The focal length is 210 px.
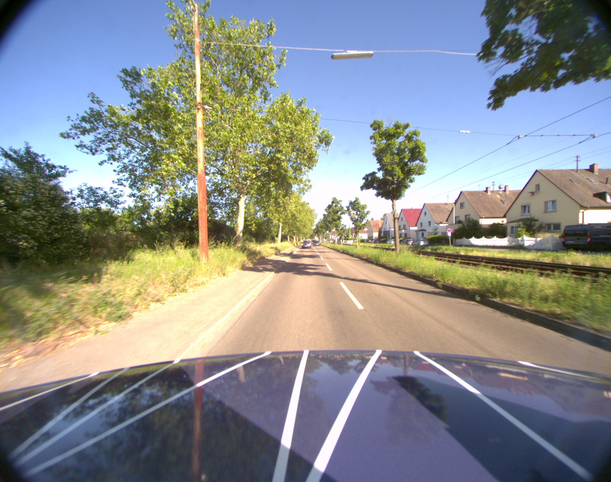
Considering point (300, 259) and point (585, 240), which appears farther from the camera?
point (585, 240)

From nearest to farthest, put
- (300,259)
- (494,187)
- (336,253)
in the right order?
(300,259)
(336,253)
(494,187)

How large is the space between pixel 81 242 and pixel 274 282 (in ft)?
29.0

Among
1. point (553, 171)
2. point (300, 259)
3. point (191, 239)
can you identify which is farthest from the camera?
point (553, 171)

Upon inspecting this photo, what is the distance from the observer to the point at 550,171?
28.1 m

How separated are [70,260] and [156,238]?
7.72 meters

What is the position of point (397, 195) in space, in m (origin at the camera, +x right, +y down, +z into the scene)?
(5.43, -2.87, 12.86)

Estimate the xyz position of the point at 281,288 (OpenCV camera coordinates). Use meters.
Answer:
(-0.87, 1.56, 7.45)

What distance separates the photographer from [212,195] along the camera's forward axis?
18437mm

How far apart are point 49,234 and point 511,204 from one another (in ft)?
187

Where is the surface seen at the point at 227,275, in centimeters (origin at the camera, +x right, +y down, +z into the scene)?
(-336, 136, 915)

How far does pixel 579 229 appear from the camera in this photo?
19.5 meters

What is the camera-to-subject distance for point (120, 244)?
1338 centimetres

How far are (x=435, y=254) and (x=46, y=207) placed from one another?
25708mm

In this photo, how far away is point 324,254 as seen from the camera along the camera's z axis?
2259 centimetres

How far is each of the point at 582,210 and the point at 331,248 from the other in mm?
29740

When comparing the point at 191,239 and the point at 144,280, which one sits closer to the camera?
the point at 144,280

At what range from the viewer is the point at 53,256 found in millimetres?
8389

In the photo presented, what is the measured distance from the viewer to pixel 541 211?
92.2ft

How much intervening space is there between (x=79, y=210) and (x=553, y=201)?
46.0 m

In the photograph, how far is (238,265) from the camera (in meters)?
10.6

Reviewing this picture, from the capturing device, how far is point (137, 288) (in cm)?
445

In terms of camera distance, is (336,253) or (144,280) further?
(336,253)
